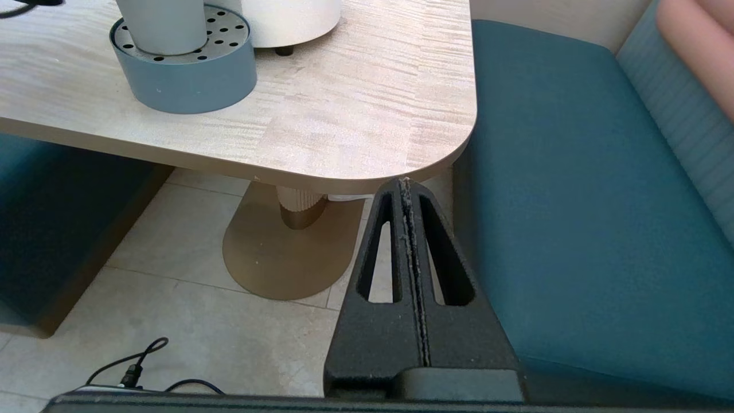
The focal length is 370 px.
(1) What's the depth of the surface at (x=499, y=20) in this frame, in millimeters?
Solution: It's 1293 mm away.
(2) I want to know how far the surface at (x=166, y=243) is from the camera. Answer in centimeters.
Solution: Roughly 106.4 cm.
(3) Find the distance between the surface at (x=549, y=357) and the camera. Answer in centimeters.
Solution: About 57.3 cm.
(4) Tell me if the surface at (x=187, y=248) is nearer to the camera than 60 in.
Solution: yep
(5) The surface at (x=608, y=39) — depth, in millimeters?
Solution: The camera is 1247 mm from the surface at (x=608, y=39).
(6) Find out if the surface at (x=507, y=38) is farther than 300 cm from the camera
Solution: nope
